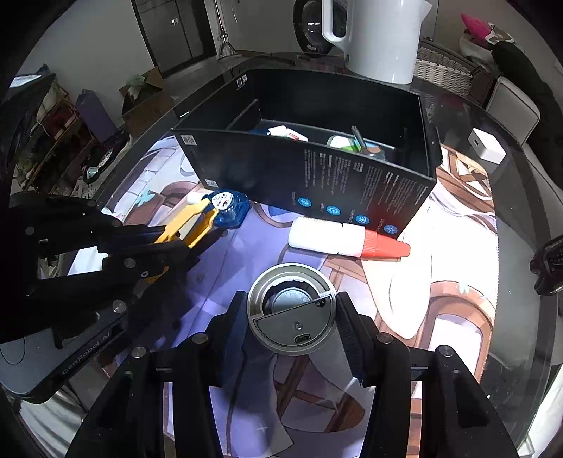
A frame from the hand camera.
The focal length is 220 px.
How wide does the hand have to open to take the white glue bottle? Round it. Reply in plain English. 2 cm, roughly.
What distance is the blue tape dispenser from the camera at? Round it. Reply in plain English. Maybe 16 cm.
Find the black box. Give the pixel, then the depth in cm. 316,175, 12 cm
